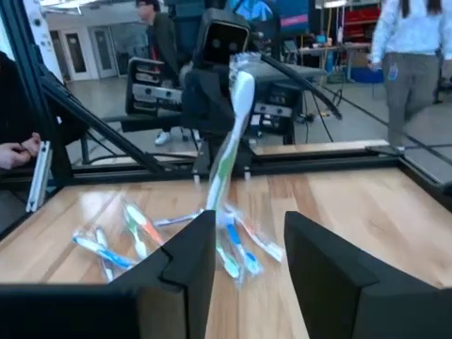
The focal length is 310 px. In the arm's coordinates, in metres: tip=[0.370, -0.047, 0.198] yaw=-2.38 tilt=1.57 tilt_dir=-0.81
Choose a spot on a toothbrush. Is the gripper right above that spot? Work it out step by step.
Toothbrush: at (101, 236)
Spot straight below the gripper: below the picture
Error right in the picture ≈ -0.215 m
Error up in the picture ≈ 0.315 m
Picture right, in the arm's axes = (cos(yaw), sin(yaw)) = (cos(-2.38), sin(-2.38)) = (-0.724, -0.690)
Picture up, in the arm's axes = (-sin(yaw), cos(yaw)) = (0.690, -0.724)
Move = error right × picture right + error up × picture up = -0.215 × (-0.724, -0.690) + 0.315 × (0.690, -0.724) = (0.373, -0.080) m
New position = tip + move = (0.370, -0.047) + (0.373, -0.080) = (0.743, -0.127) m
Length of the move = √(0.373² + (-0.080)²) = 0.381 m
Lined up (within 0.02 m)? 0.381 ≥ 0.02, so no
